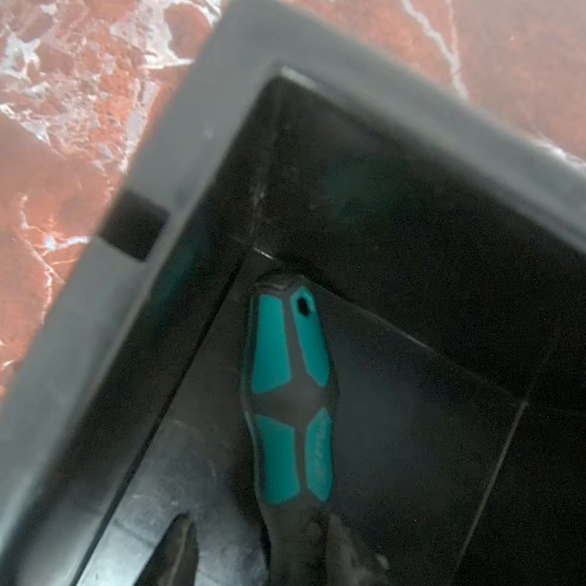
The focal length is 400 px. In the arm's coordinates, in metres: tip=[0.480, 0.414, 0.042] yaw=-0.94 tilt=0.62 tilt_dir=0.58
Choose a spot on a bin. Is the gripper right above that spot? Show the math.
Bin: at (74, 349)
Going straight down, the gripper lands at: (251, 501)
Error right in the picture ~ -0.024 m
Error up in the picture ~ 0.038 m
Picture right, in the arm's axes = (cos(yaw), sin(yaw)) = (cos(-0.94), sin(-0.94)) = (0.590, -0.808)
Picture up, in the arm's axes = (-sin(yaw), cos(yaw)) = (0.808, 0.590)
Move = error right * picture right + error up * picture up = -0.024 * (0.590, -0.808) + 0.038 * (0.808, 0.590) = (0.017, 0.042) m
New position = tip + move = (0.480, 0.414) + (0.017, 0.042) = (0.497, 0.456) m
Length of the move = sqrt(0.017**2 + 0.042**2) = 0.045 m
Lined up (within 0.02 m)? 0.045 >= 0.02, so no
